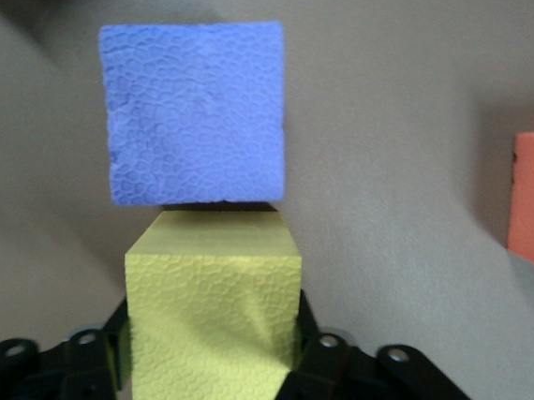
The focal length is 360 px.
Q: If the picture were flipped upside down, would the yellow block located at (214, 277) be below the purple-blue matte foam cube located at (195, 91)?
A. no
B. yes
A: A.
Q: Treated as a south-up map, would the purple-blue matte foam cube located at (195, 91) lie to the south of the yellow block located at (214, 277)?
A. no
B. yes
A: B.
